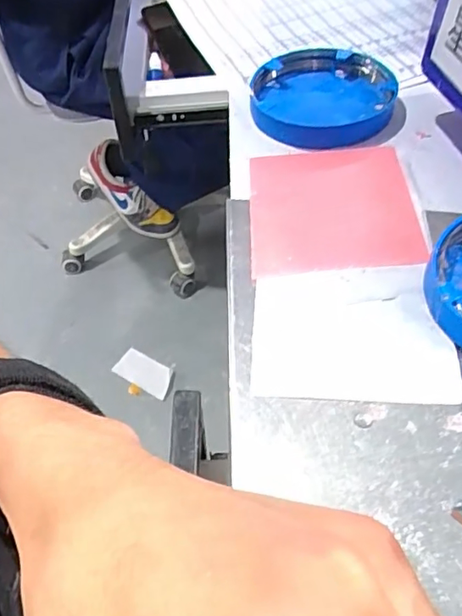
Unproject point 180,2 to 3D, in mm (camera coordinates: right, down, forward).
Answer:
(-39, -227, 419)

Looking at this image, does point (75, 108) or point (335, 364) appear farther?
point (75, 108)

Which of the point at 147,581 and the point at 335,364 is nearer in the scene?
the point at 147,581

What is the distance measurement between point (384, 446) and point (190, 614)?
0.105m

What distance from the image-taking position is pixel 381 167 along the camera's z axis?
0.917ft

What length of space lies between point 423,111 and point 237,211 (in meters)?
0.129

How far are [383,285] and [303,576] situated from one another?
0.153 metres

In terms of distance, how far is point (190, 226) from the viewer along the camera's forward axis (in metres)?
1.472

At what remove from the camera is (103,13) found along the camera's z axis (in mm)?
908

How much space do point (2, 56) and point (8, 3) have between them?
0.436 feet

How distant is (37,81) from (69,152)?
64.5 centimetres

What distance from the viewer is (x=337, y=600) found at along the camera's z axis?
0.090 m

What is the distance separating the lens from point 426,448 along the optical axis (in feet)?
0.600

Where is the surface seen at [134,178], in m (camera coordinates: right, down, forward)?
(-0.215, -0.283, 1.198)

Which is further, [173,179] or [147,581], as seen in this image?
[173,179]

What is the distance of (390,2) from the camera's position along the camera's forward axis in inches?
15.81

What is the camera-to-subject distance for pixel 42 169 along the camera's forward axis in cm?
170.9

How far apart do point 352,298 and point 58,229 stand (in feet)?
5.035

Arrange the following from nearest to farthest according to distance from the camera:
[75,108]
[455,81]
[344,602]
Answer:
[344,602], [455,81], [75,108]

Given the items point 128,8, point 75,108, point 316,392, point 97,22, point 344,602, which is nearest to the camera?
point 344,602

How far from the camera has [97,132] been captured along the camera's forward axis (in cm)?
151.7

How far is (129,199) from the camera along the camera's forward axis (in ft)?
4.157

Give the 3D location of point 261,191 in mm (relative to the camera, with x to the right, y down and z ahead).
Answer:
(14, -57, 272)
